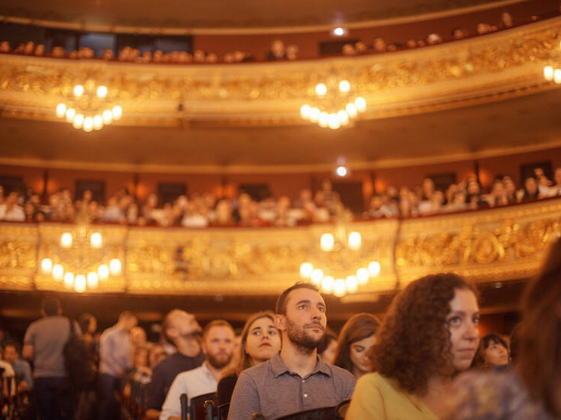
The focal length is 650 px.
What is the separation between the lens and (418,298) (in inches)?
79.5

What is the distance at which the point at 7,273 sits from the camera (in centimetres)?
1049

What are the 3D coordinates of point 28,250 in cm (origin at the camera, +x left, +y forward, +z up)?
(413, 1067, -66)

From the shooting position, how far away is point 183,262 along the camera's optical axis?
11.0m

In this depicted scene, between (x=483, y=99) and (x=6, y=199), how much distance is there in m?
8.53

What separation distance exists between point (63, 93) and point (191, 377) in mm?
9361

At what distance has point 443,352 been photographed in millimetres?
1958

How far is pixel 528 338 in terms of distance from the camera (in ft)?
3.95

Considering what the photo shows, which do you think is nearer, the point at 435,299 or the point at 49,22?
the point at 435,299

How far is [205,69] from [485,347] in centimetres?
965

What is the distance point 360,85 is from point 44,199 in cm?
701

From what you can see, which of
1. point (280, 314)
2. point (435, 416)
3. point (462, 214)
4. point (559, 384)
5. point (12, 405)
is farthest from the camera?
point (462, 214)

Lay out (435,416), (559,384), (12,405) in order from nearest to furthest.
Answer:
(559,384), (435,416), (12,405)

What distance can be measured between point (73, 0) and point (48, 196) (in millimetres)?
4129

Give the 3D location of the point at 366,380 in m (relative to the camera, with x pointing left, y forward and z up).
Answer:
(-0.27, 2.06, -0.54)

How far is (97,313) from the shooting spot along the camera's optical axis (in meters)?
12.0

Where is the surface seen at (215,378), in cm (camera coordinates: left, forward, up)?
(40, 401, -104)

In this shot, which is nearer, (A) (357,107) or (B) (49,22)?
(A) (357,107)

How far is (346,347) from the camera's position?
338cm

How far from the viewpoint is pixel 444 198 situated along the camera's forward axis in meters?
13.0

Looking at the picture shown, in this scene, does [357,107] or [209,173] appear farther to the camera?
[209,173]

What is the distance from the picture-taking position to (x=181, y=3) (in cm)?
1374

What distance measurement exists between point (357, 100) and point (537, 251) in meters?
3.79
